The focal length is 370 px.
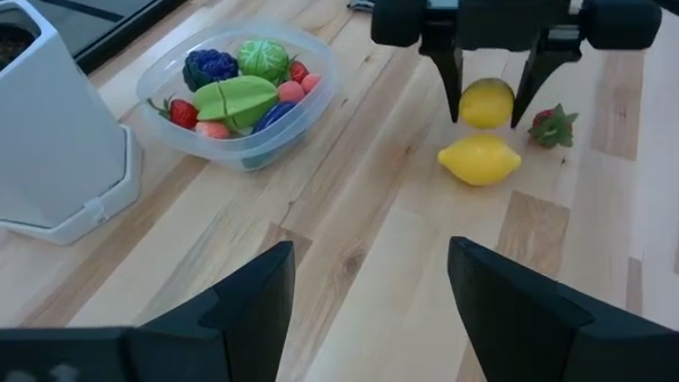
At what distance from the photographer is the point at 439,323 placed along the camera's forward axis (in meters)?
0.256

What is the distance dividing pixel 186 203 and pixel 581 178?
1.136ft

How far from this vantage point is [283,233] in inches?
11.96

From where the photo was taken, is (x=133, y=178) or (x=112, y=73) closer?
(x=133, y=178)

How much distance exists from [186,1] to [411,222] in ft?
1.546

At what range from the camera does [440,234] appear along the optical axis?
0.970 feet

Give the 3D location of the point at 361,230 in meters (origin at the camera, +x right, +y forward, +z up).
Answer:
(0.018, 0.301, -0.032)

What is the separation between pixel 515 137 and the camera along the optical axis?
1.146 ft

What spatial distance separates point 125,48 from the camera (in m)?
0.470

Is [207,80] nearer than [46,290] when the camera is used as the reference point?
No

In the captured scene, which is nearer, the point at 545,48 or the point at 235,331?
the point at 235,331

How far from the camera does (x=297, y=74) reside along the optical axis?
14.54 inches

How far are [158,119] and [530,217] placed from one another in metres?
0.327

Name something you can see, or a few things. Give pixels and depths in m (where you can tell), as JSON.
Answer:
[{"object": "round clear tupperware", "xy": [239, 91]}, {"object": "red strawberry", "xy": [554, 126], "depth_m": 0.328}]

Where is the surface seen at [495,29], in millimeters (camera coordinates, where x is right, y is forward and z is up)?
(94, 222, 98)

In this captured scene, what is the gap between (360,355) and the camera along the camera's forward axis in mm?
247

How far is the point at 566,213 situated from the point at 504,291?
270mm

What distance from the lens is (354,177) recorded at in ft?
1.092
